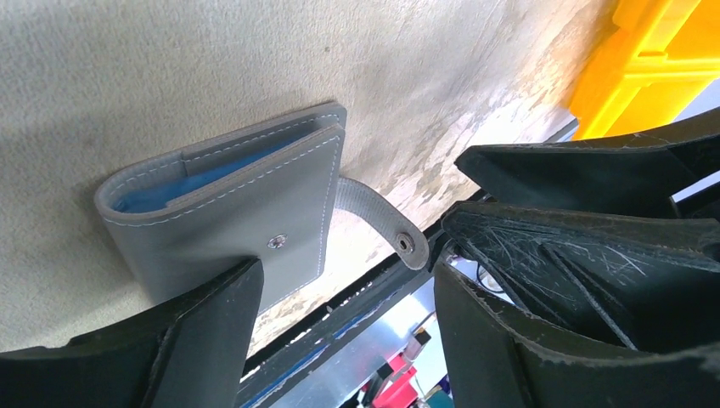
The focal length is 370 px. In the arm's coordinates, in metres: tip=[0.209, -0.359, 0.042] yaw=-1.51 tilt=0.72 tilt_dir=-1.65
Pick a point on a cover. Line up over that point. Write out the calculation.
Cover: at (246, 212)
Where the gripper would land: (315, 234)
Gap right in the picture ≈ -0.024 m
Gap up in the picture ≈ 0.041 m
Picture right, in the arm's axes = (cos(yaw), sin(yaw)) = (cos(-1.51), sin(-1.51)) = (0.061, -0.998)
Picture up, in the arm's axes = (-sin(yaw), cos(yaw)) = (0.998, 0.061)
Move = gap right × picture right + gap up × picture up = -0.024 × (0.061, -0.998) + 0.041 × (0.998, 0.061) = (0.039, 0.026) m
Target = tip + move = (0.209, -0.359) + (0.039, 0.026) = (0.248, -0.333) m
Length of the move = √(0.039² + 0.026²) = 0.047 m
Lined up before the move (within 0.02 m)? 0.047 ≥ 0.02, so no
